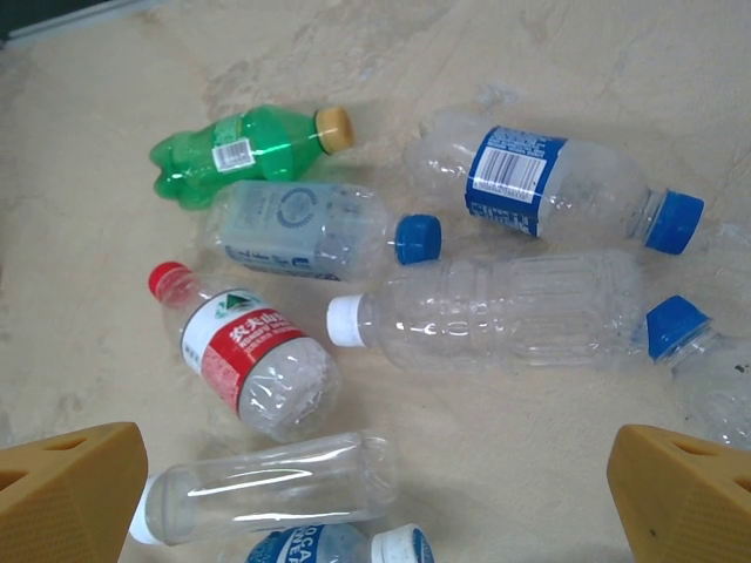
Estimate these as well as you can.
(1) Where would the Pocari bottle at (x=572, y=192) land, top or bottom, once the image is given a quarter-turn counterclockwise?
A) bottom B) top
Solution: B
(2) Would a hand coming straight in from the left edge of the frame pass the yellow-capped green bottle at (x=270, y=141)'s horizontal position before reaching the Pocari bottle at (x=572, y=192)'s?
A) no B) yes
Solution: B
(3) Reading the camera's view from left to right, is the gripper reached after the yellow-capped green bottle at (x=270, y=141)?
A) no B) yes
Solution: B
